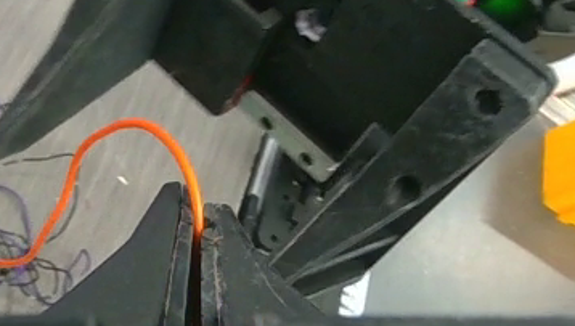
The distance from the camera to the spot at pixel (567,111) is 92 cm.
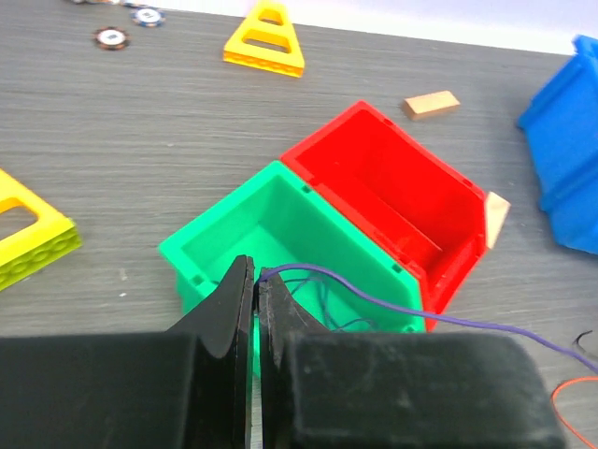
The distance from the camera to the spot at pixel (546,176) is 50 cm.
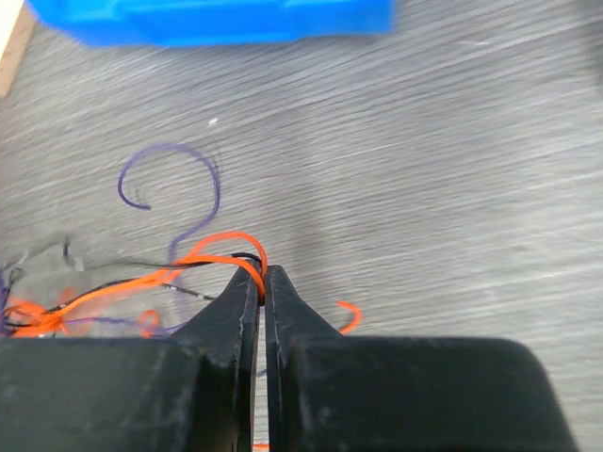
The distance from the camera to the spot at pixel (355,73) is 20 cm.
